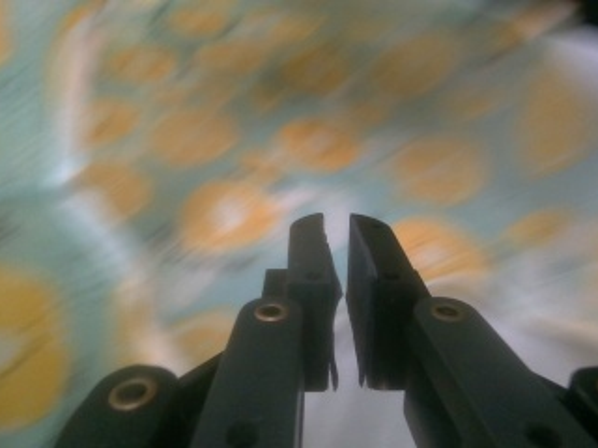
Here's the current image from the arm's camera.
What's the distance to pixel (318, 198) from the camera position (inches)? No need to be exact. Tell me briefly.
The z-distance from the camera to pixel (318, 198) is 8 in.
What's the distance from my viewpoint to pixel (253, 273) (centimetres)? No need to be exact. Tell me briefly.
Measured from the camera, pixel (253, 273) is 17 cm away.
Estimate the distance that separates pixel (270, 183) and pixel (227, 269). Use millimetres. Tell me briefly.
distance from pixel (270, 183) to pixel (227, 269) is roughly 51 mm
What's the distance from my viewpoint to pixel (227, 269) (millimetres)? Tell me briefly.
The depth of pixel (227, 269) is 171 mm.
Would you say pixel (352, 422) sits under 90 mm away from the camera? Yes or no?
no
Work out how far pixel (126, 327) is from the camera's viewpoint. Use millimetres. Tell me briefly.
From the viewpoint of this photo, pixel (126, 327) is 152 mm away.
